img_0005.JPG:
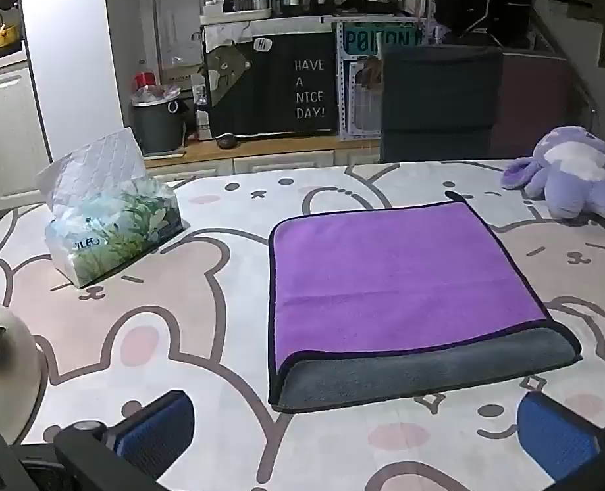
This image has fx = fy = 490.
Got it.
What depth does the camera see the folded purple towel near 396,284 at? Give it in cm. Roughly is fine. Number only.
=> 55
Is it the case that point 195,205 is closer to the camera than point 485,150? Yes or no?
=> Yes
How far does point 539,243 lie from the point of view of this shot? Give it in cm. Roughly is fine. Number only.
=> 61
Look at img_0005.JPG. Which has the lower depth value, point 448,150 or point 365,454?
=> point 365,454
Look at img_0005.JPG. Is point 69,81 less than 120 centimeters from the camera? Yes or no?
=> No
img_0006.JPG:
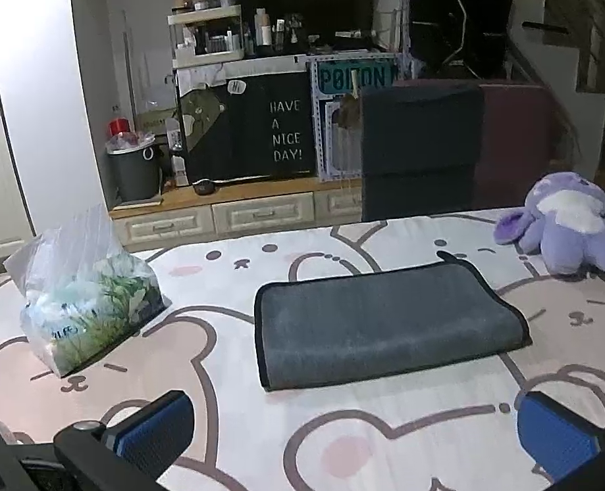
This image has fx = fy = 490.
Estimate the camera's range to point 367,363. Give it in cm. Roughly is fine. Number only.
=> 50
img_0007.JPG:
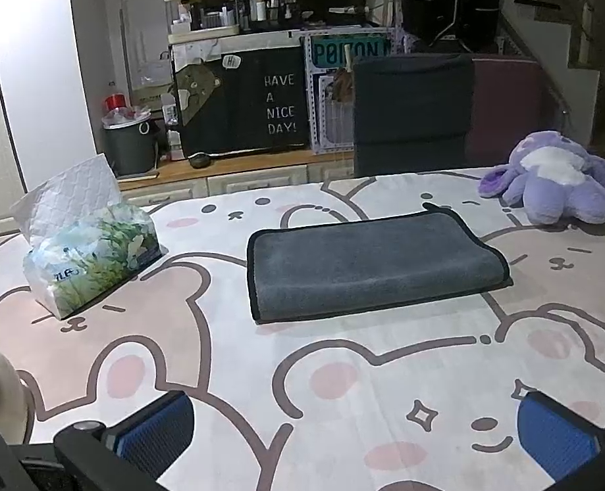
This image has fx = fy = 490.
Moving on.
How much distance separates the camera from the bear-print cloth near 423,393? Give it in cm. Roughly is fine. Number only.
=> 43
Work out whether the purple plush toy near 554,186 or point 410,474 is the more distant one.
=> purple plush toy near 554,186
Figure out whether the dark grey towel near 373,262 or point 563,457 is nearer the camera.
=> point 563,457
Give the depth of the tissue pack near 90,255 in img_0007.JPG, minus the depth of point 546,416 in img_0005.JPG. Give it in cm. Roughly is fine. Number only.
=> 46
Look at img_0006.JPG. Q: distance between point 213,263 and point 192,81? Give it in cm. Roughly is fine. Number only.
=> 166
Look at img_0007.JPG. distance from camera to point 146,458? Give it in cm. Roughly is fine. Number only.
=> 11
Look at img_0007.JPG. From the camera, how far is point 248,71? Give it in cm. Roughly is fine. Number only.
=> 220
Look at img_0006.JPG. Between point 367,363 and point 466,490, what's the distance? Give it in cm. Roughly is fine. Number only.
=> 17
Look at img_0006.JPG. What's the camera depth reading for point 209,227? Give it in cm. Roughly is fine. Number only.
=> 237
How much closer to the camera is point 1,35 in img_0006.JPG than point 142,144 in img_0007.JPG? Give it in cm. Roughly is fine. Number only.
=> 52
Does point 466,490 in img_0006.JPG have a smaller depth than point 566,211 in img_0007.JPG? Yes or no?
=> Yes
